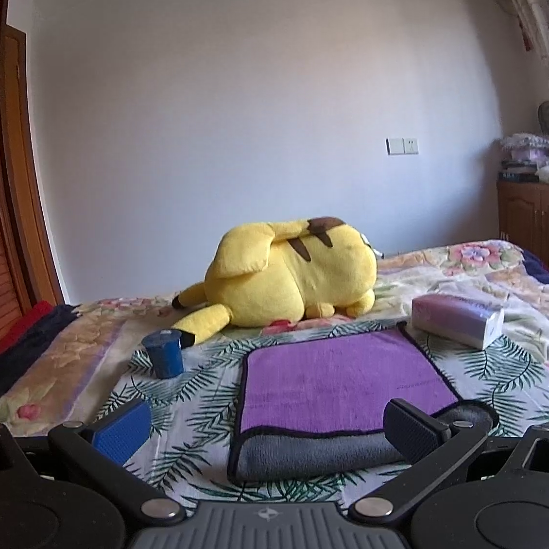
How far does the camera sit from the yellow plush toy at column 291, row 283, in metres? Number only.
0.722
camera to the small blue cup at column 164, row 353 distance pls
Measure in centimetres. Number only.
53.0
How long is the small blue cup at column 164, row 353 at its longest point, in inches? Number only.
3.0
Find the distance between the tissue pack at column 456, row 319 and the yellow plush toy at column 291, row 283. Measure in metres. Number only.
0.332
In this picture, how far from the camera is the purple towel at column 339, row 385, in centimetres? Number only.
46.2
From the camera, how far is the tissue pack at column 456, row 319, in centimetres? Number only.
51.6
